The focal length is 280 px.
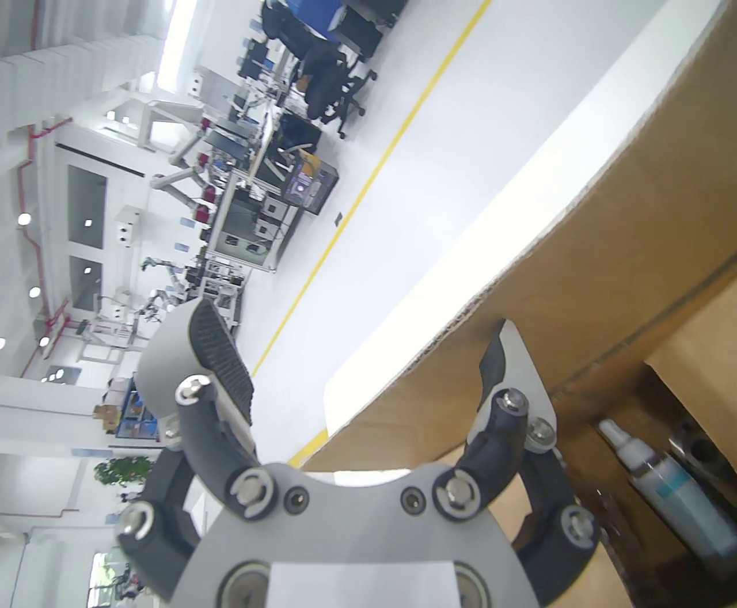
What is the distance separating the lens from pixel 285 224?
3.242 m

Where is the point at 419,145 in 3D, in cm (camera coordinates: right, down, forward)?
(38.6, -100.9, 170.8)

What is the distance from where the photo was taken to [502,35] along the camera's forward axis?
134.2 cm

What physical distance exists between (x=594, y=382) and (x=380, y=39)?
3706 millimetres

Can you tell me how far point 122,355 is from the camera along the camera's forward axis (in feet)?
15.290

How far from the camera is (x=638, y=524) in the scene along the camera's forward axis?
21.2 cm

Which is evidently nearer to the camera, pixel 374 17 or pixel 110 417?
pixel 374 17

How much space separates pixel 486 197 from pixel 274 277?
2.877m

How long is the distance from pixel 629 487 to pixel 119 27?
811.2cm

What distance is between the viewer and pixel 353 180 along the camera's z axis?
235.1 centimetres

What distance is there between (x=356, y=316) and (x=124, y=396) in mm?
5187

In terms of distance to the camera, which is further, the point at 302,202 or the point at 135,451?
the point at 135,451

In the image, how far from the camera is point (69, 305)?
5.533 meters

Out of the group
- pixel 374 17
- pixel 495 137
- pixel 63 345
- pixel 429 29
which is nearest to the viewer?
pixel 495 137

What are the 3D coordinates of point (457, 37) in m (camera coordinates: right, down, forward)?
(0.640, -1.734, 1.660)

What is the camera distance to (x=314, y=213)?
2814 millimetres

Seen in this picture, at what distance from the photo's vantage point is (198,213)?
3.281 metres

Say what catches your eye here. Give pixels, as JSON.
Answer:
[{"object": "teal label", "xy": [671, 482]}]
